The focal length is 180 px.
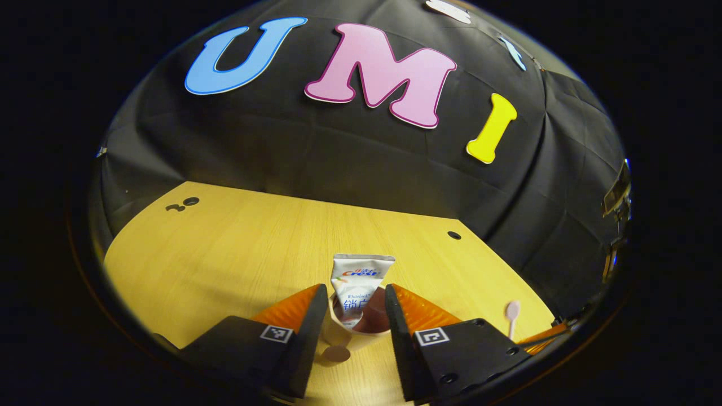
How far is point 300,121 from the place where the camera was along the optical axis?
1.208ft

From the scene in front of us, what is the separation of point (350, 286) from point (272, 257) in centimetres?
20.3

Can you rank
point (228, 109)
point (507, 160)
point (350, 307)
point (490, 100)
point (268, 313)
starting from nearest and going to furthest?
point (268, 313), point (350, 307), point (228, 109), point (490, 100), point (507, 160)

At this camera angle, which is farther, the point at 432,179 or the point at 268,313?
the point at 432,179

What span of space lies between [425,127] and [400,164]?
13.8 cm

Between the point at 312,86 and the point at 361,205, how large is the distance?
1.318ft

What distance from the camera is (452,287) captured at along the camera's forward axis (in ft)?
1.01

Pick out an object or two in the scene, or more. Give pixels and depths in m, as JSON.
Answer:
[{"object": "cream cup", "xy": [354, 335], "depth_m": 0.120}, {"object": "white toothpaste tube", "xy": [361, 282], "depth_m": 0.138}, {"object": "yellow wooden desk", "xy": [225, 254], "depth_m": 0.242}]

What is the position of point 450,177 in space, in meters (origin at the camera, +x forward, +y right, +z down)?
(0.528, 0.297, -0.116)

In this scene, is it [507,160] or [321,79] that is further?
[507,160]

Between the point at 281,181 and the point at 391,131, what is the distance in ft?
1.08

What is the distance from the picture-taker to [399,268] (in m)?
0.34

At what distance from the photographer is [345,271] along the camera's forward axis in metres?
0.13

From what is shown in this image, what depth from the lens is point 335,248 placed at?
1.153ft

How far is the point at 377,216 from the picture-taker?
0.52 metres

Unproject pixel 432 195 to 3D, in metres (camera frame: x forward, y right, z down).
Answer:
(0.564, 0.241, -0.048)

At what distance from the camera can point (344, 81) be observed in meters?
0.32

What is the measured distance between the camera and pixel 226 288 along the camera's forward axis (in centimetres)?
18.5
